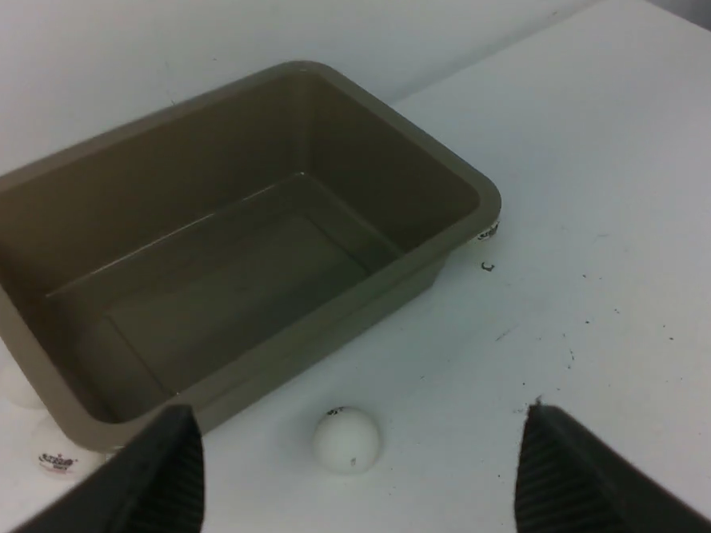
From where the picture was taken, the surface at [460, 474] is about 45 centimeters away.
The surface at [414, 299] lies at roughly 54 centimeters from the camera.
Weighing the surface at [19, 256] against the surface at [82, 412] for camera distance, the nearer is the surface at [82, 412].
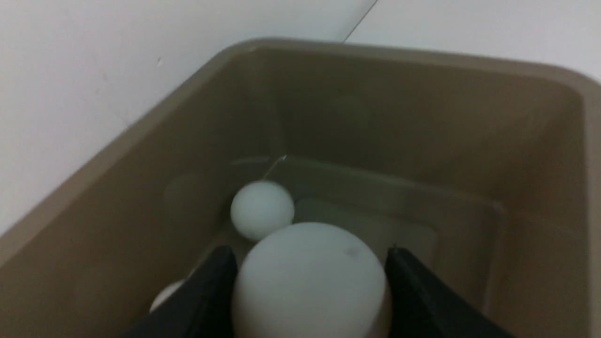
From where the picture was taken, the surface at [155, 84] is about 25 centimeters away.
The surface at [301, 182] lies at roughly 32 centimeters from the camera.
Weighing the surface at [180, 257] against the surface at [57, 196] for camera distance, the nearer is the surface at [57, 196].
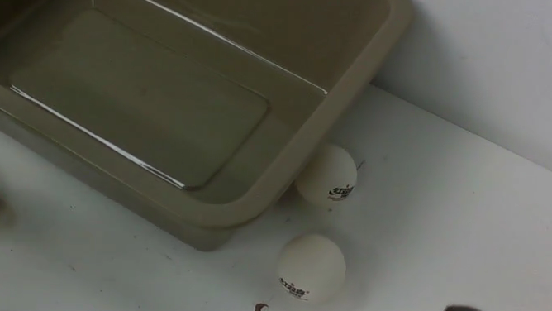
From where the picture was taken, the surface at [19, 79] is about 55 centimeters away.
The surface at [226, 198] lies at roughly 51 centimeters from the camera.
